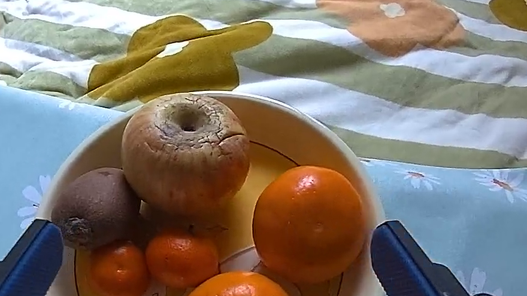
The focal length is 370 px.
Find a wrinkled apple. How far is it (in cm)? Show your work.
Location: (186, 152)
Edge pixels: (121, 156), (249, 156)
Size in the image = 249 − 121 = 128 px
True size ≈ 6.8 cm
Depth = focal length × true size / size in the image = 370 × 6.8 / 128 = 19.7 cm
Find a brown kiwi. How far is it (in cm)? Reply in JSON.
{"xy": [96, 206], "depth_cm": 17.9}
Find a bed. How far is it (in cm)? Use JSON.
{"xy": [273, 0], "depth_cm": 66.7}
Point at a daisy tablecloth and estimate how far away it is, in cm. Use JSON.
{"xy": [512, 251], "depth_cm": 17.9}
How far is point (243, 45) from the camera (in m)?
0.559
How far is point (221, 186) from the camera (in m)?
0.184
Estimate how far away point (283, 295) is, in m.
0.154
